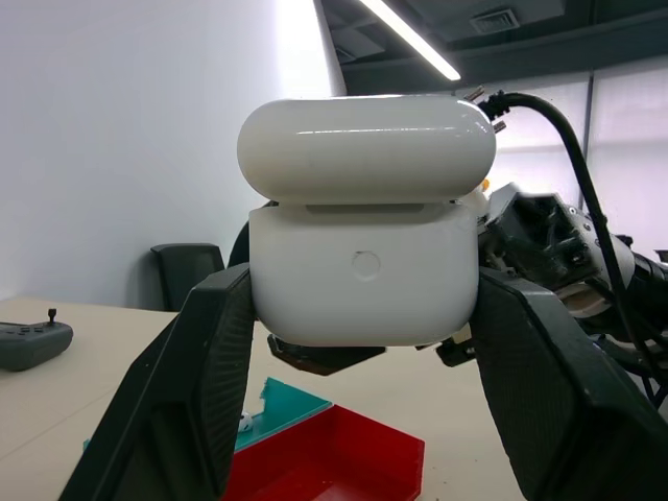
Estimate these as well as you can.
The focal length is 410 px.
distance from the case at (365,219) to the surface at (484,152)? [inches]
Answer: 1.1 inches.
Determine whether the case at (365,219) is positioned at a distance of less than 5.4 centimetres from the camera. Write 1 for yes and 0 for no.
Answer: 0
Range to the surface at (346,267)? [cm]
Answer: 8.6 centimetres.
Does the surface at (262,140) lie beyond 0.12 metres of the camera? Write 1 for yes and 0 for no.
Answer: 0
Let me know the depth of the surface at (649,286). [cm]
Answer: 23.6 centimetres.
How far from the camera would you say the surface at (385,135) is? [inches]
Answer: 3.0 inches.
